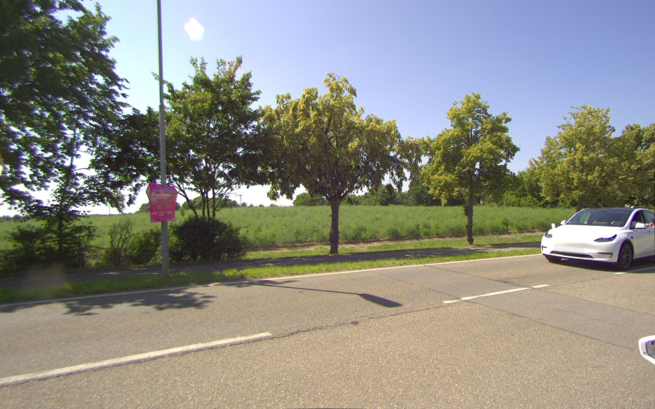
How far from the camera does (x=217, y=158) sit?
14.5m

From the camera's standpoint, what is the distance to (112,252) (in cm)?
1115

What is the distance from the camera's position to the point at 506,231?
29.7 metres

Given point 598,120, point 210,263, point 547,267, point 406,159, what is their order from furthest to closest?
point 598,120
point 406,159
point 210,263
point 547,267

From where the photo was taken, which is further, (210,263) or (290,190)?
(290,190)

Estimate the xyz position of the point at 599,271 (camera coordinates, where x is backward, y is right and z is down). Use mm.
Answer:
(-8264, 6623, 1515)

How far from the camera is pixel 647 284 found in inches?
272

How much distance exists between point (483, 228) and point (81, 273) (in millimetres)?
28821

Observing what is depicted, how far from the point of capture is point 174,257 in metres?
12.0

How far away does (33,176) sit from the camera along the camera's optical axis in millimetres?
12557

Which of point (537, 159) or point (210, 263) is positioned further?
point (537, 159)

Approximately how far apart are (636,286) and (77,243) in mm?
14690

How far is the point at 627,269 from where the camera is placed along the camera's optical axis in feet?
28.3

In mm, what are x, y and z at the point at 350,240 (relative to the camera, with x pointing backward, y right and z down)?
(-24120, 1464, 2286)

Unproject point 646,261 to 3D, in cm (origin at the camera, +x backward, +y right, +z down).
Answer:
(-983, 926, 154)

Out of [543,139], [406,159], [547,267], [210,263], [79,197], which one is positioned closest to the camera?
[547,267]

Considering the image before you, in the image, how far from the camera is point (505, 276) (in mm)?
7491

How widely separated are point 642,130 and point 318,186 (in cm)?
2967

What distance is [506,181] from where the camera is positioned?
17299 millimetres

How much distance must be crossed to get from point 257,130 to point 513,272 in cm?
1116

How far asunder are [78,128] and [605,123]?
29.2m

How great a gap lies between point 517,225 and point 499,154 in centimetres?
1675

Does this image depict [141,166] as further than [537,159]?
No
